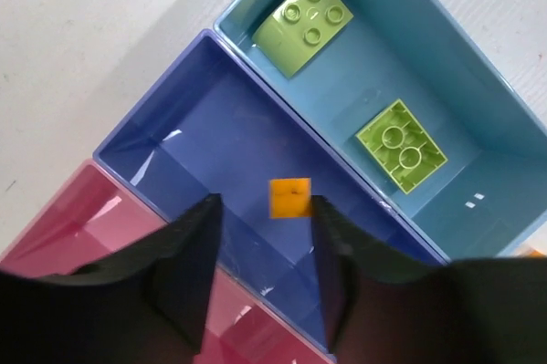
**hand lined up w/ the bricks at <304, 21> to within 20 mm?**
no

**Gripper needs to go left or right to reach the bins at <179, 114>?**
left

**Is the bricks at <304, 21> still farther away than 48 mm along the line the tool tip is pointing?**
yes

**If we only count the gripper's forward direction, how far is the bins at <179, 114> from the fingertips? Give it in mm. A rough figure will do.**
75

